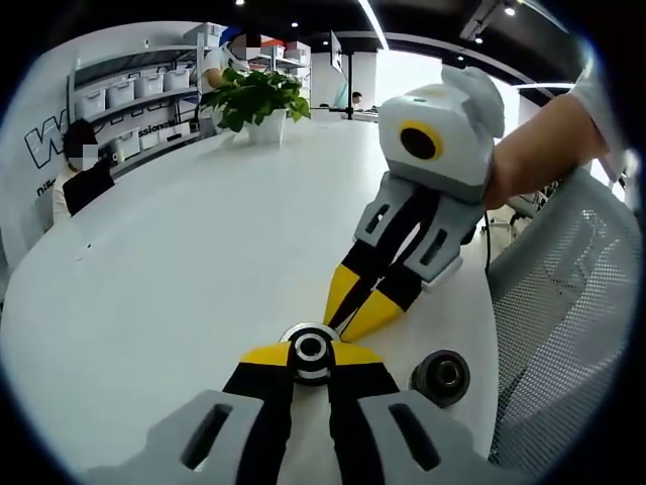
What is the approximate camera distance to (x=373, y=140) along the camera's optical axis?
773mm

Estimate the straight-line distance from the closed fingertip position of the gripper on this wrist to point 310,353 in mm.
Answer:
16

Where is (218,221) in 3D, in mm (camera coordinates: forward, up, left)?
(274, 33, 140)

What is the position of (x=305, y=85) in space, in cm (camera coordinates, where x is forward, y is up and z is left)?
(361.0, 341.2, 29.1)

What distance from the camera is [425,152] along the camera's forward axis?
10.5 centimetres

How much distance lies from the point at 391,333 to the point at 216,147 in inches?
34.59

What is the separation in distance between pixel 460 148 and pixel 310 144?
0.65m

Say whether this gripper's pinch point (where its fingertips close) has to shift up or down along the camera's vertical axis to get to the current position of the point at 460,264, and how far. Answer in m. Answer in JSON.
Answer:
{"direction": "up", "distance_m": 0.047}

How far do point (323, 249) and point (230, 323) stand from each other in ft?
0.40

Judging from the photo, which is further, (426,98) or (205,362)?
(205,362)

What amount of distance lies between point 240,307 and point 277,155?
49.2 cm

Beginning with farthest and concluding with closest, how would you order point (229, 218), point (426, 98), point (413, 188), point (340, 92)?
point (340, 92) > point (229, 218) > point (413, 188) > point (426, 98)

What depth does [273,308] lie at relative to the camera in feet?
0.55

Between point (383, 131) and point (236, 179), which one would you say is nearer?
point (383, 131)

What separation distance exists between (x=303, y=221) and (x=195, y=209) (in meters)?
0.19

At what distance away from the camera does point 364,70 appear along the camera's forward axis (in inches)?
147.91

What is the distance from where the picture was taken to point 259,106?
0.56 metres

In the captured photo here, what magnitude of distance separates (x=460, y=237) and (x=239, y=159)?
0.58 m

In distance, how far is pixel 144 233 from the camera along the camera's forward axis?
25.3 centimetres

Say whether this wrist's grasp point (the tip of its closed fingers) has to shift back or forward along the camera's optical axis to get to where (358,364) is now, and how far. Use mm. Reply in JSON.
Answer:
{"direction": "back", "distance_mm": 32}

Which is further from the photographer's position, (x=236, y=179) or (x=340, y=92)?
(x=340, y=92)

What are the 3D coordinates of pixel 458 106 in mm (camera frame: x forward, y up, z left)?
(77, 74, -74)

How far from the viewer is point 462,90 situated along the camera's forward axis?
0.253 ft

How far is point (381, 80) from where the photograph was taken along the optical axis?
12.287 feet

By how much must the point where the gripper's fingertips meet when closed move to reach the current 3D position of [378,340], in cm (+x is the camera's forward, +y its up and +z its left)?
(3.0, -1.2, -4.1)

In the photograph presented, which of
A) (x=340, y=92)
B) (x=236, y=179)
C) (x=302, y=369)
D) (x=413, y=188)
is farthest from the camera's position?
(x=340, y=92)

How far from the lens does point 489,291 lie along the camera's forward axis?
0.580ft
